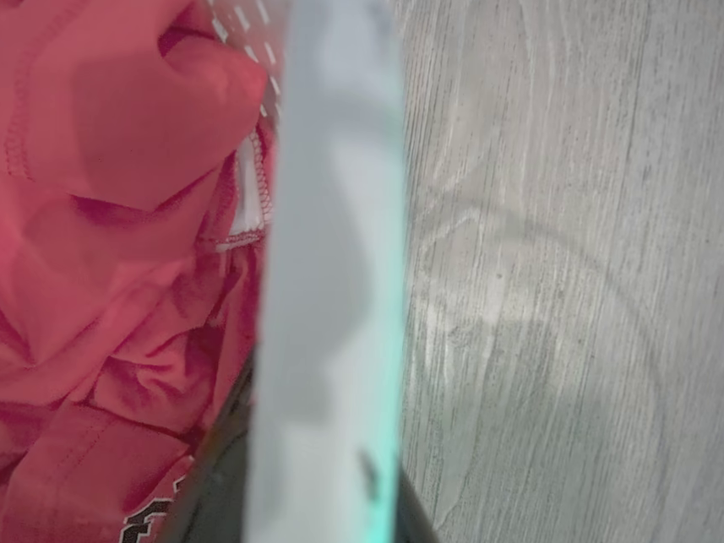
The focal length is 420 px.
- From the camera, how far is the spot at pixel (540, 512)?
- 0.219m from the camera.
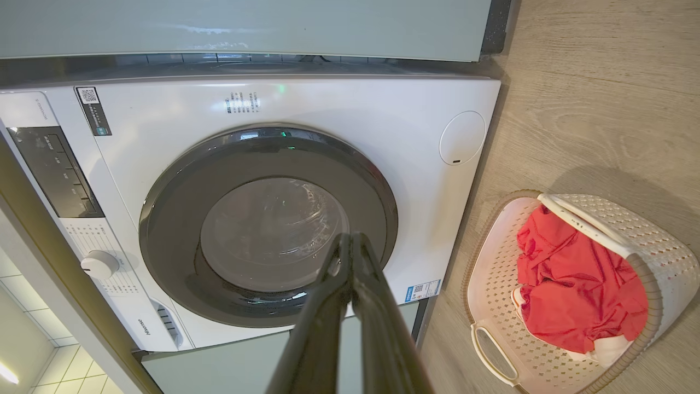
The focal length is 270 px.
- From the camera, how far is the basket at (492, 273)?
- 0.498m from the camera.
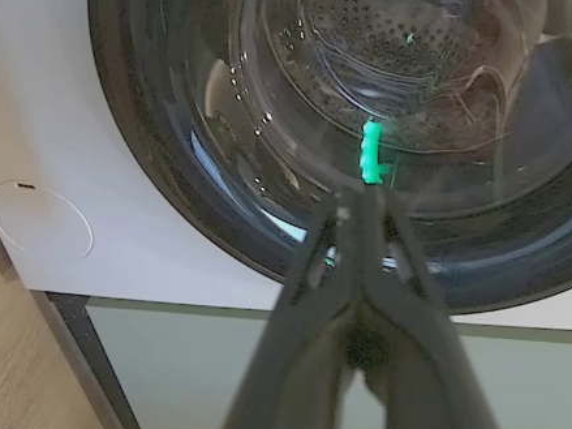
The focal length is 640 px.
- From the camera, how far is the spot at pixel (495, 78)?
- 0.482m from the camera.
